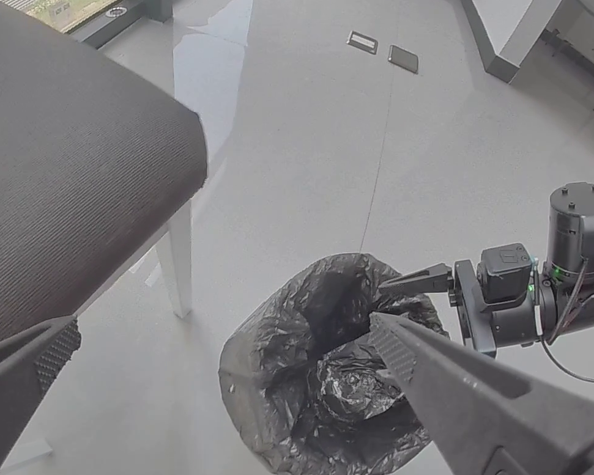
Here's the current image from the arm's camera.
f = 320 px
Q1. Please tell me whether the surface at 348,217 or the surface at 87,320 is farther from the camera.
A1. surface at 348,217

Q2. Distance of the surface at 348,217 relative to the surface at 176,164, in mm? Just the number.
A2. 590

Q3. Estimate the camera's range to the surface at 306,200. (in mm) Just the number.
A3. 693

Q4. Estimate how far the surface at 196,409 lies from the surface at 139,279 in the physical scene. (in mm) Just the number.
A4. 238

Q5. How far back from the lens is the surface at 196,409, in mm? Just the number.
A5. 470

